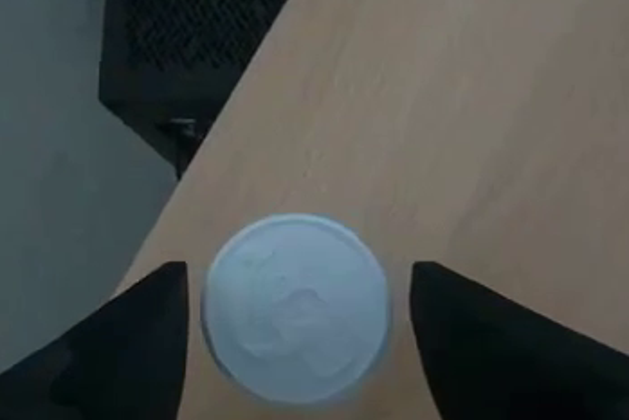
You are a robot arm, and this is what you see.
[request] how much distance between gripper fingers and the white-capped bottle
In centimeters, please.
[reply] 1.0 cm
